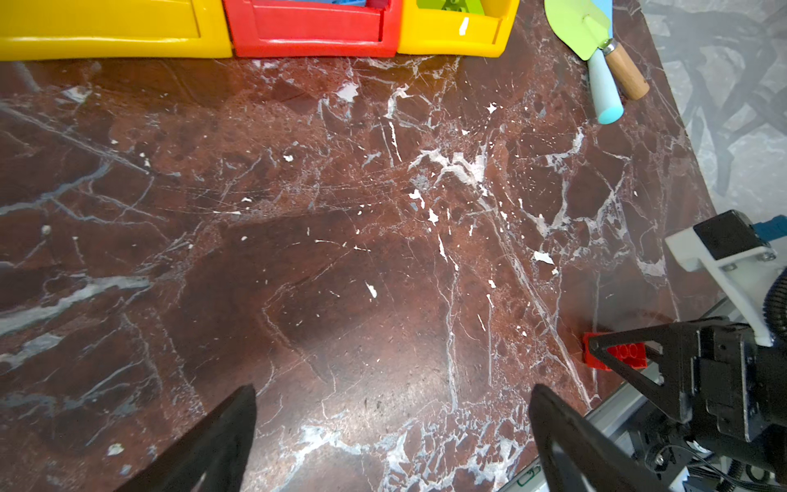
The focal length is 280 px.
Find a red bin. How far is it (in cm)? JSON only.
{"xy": [274, 28], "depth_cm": 18.1}
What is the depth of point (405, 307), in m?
0.23
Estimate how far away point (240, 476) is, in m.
0.09
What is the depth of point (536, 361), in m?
0.26
